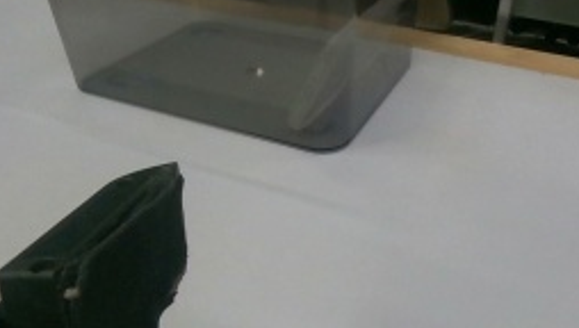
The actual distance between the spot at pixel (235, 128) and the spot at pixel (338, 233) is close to 116 mm.
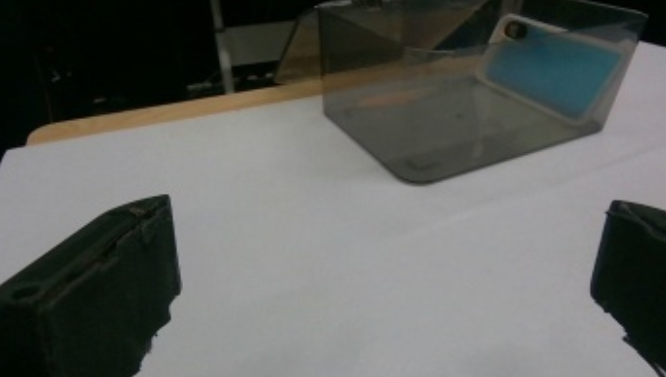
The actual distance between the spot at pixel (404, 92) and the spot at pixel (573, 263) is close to 148 mm.
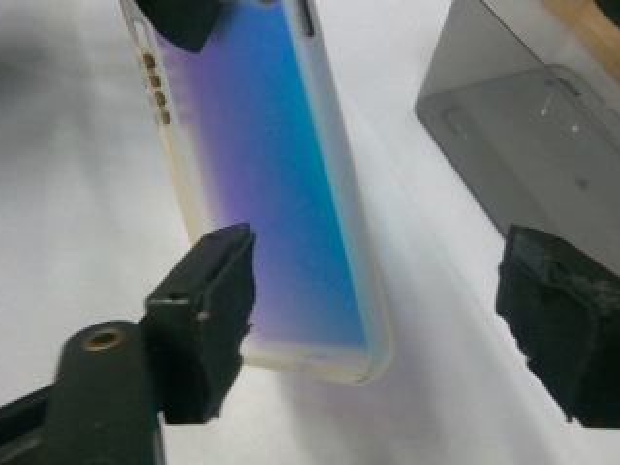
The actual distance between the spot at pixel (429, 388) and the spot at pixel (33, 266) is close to 218 mm.
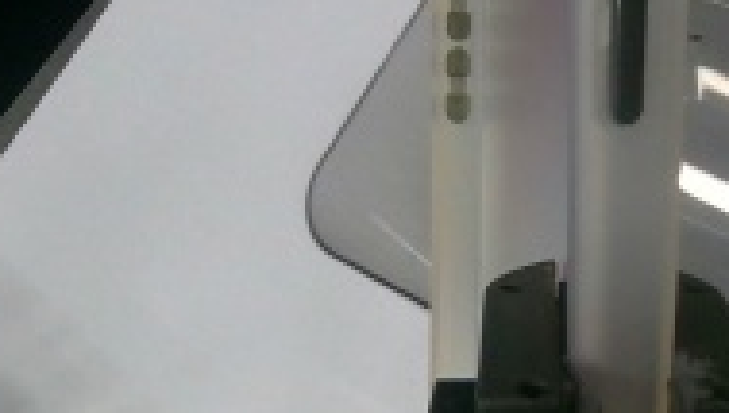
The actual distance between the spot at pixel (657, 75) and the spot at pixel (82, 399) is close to 375 mm.
